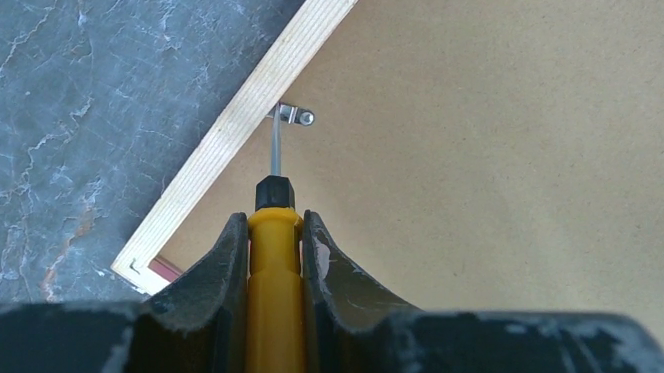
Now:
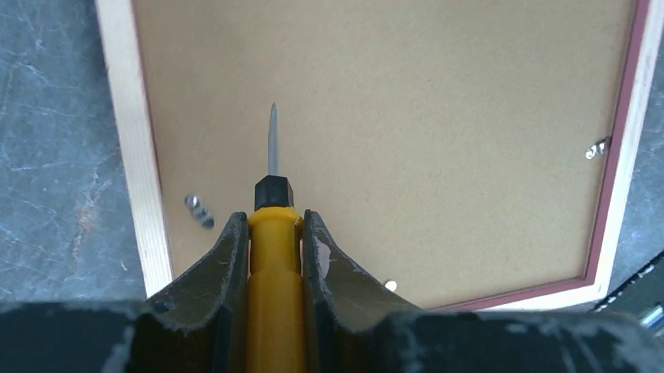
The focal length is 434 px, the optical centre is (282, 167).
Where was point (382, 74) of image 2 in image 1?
[590, 252]
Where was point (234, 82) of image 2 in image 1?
[402, 237]
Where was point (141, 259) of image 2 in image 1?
hidden
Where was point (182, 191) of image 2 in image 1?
hidden
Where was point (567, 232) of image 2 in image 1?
out of view
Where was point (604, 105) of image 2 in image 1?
out of view
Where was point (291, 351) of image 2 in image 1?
on the gripper
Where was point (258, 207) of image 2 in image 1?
on the gripper
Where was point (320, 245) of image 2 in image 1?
on the gripper
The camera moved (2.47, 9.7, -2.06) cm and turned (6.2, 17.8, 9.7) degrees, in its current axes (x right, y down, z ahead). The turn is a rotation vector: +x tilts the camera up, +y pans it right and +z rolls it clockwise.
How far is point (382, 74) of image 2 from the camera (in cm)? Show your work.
In image 1: (590, 252)
Lens distortion: small
Without the rotation = (590, 252) rotated by (-6.2, -17.8, -9.7) degrees = (435, 249)
Disparity in y = 249 − 74 = 175 px
Pixels from centre = 249 − 167 = 82 px
Depth = (focal length × move down − pixels from centre × move ahead) / disparity = (434 × 9.7 − 82 × (-2.06)) / 175 = (4209.8 − (-168.92)) / 175 = 4378.72 / 175 = 25.0 cm
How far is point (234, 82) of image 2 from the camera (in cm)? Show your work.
In image 1: (402, 237)
Lens distortion: small
Without the rotation = (402, 237) rotated by (-6.2, -17.8, -9.7) degrees = (280, 273)
Disparity in y = 273 − 82 = 191 px
Pixels from centre = 273 − 167 = 106 px
Depth = (focal length × move down − pixels from centre × move ahead) / disparity = (434 × 9.7 − 106 × (-2.06)) / 191 = (4209.8 − (-218.36)) / 191 = 4428.16 / 191 = 23.2 cm
